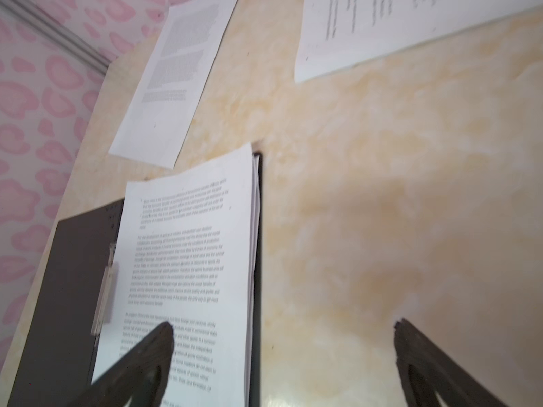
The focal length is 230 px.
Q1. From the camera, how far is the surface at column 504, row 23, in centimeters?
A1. 14.5 cm.

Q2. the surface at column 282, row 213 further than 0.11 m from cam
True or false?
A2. True.

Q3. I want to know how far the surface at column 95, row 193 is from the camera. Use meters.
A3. 0.427 m.

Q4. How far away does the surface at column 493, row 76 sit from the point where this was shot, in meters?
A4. 0.141 m.

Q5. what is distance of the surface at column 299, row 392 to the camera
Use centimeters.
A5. 15.5 cm.

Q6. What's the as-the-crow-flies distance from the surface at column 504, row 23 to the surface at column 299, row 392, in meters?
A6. 0.271 m.

